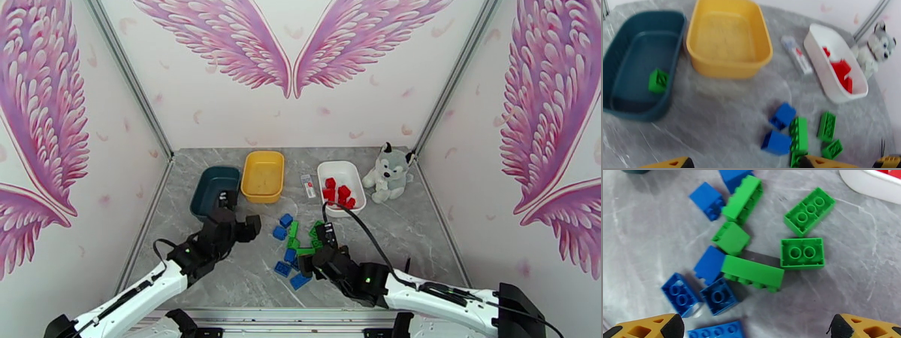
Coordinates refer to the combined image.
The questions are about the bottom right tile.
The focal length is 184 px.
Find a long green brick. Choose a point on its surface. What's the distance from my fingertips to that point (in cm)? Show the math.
Where the fingertips would meet: pixel (758, 326), depth ≈ 9.0 cm
Long green brick: pixel (752, 272), depth ≈ 18.3 cm
Forward = object depth - fingertip depth = 18.3 - 9.0 = 9.3 cm
Right of the fingertips ≈ -0.5 cm
Down from the fingertips ≈ -1.2 cm
Straight-line distance = sqrt(forward^2 + right^2 + down^2) = sqrt(9.3^2 + (-0.5)^2 + (-1.2)^2) = 9.4 cm
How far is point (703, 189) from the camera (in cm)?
23.4
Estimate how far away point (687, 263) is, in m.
0.231
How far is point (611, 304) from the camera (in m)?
0.222
